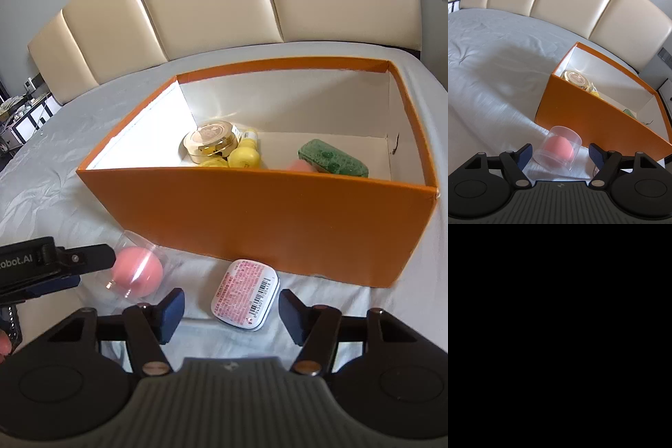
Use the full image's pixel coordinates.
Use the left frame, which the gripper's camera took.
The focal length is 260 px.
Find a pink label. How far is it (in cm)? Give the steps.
Location: (245, 295)
Opposite edges: (226, 318), (248, 260)
Size in the image = sqrt((248 - 226)^2 + (318 - 260)^2) = 62 px
True size ≈ 5.3 cm
Depth = focal length * true size / size in the image = 260 * 5.3 / 62 = 22.2 cm
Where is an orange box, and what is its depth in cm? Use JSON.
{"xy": [271, 220], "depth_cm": 16.9}
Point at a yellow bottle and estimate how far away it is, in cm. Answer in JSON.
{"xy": [244, 157], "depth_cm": 29.2}
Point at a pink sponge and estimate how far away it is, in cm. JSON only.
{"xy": [300, 164], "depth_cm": 22.8}
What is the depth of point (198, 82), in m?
0.32
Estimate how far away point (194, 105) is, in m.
0.36
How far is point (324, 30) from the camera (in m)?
0.58
